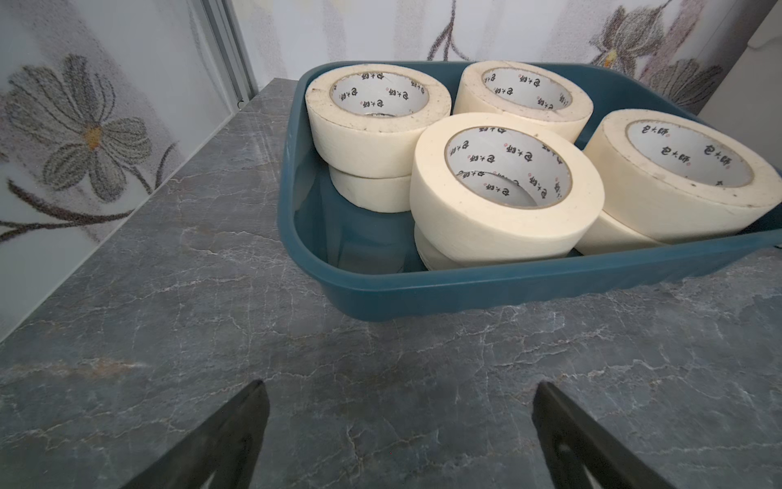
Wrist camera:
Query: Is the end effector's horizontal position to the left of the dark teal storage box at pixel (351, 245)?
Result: Nope.
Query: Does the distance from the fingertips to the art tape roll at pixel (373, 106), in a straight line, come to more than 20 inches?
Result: Nope.
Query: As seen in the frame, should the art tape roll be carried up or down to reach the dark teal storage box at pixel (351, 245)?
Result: Down.
